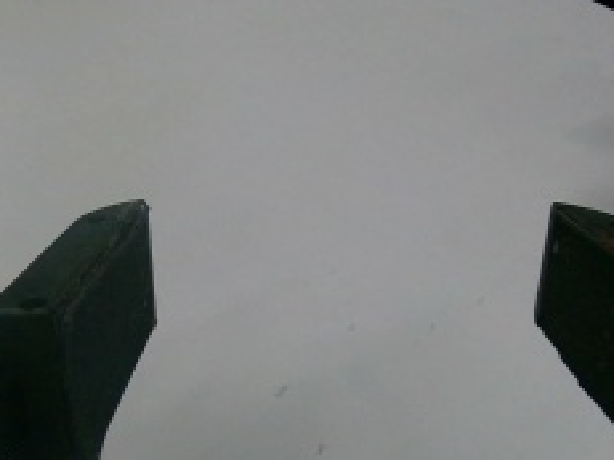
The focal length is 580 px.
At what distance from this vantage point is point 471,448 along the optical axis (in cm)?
18.5

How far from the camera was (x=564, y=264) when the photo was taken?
0.309ft

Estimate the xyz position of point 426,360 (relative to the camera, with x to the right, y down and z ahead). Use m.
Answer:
(0.042, 0.045, 0.204)

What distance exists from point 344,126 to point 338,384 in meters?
0.144

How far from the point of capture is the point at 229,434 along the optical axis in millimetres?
177

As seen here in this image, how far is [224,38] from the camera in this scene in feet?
1.109

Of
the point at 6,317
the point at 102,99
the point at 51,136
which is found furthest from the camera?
the point at 102,99

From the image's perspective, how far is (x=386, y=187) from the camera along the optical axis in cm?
26.5

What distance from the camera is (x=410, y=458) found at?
0.180 meters

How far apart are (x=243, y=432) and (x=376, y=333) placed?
59 millimetres

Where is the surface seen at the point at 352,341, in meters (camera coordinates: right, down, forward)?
(0.016, 0.039, 0.205)

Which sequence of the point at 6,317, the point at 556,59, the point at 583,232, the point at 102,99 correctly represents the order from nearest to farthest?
the point at 6,317
the point at 583,232
the point at 102,99
the point at 556,59

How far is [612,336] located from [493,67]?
0.300 m

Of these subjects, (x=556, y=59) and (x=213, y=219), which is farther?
(x=556, y=59)

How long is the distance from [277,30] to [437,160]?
0.459 ft

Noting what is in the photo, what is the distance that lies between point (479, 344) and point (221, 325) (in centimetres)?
9.3

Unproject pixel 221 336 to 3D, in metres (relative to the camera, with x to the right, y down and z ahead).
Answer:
(-0.030, 0.037, 0.200)

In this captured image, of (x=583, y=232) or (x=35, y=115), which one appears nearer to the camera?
(x=583, y=232)

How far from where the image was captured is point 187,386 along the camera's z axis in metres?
0.186

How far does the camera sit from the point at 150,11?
35.1cm

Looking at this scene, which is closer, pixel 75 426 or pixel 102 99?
pixel 75 426

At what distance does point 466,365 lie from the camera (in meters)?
0.205
